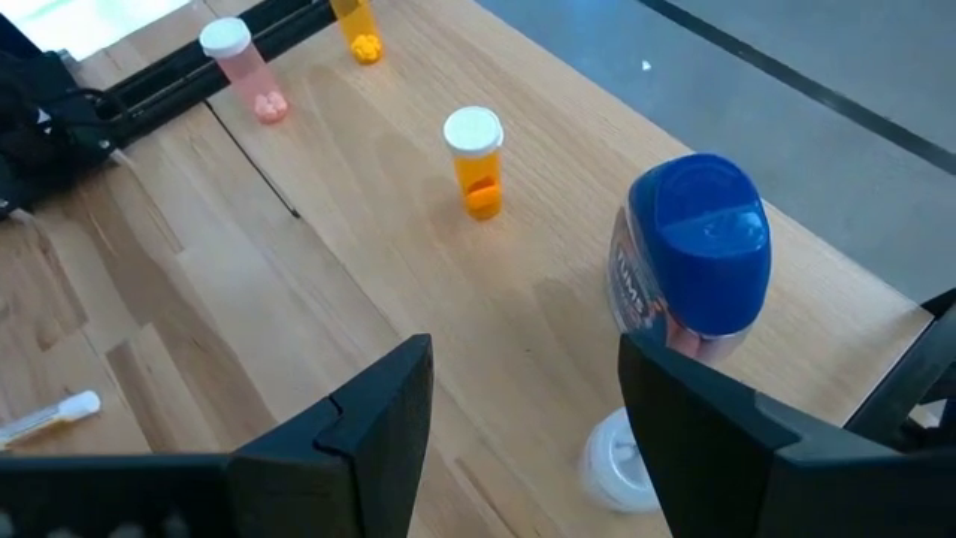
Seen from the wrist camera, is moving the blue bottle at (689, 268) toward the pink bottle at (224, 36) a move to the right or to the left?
Left.

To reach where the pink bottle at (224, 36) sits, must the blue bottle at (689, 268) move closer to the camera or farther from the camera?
Farther.

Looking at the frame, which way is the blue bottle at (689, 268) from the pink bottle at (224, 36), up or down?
Down.

